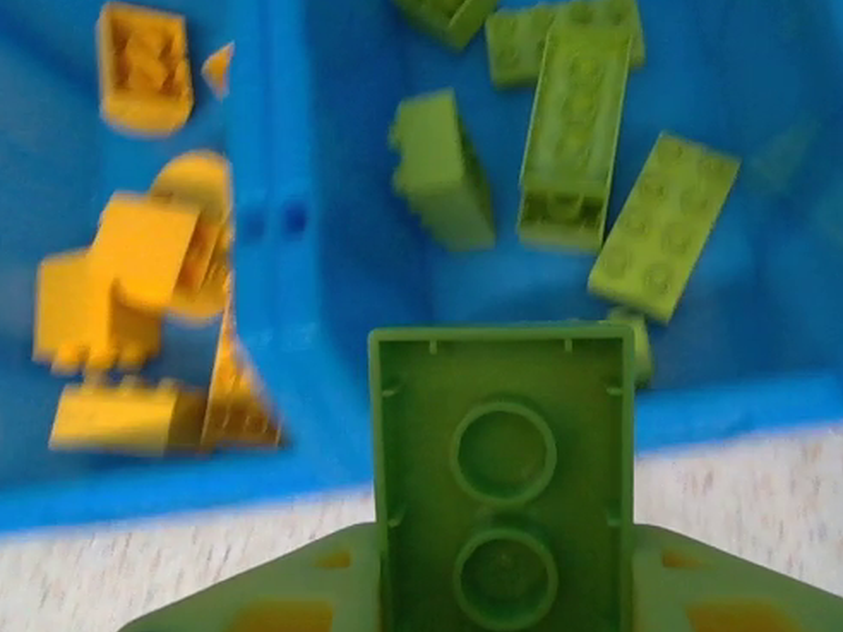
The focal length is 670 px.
The long green brick @ <567, 170> won't move. To reach it, does the blue bin @ <773, 65> go up or down in the image?
(A) down (B) up
Answer: A
Compared with 2 inches, is the long green brick @ <567, 170> narrower?
(A) No (B) Yes
Answer: B
State whether the long green brick @ <567, 170> lies to the right or left of the blue bin @ <773, 65> as seen in the image.
(A) left (B) right
Answer: A
Which vertical direction in the frame gets the blue bin @ <773, 65> over to the lime-green plastic brick @ <502, 425>?
(A) down (B) up
Answer: A
What horizontal direction, left or right, takes the lime-green plastic brick @ <502, 425> to the blue bin @ <773, 65> in this picture?
(A) right (B) left
Answer: A
Toward the lime-green plastic brick @ <502, 425>: does the long green brick @ <567, 170> go closer to the camera or farther from the camera?
(A) farther (B) closer
Answer: B
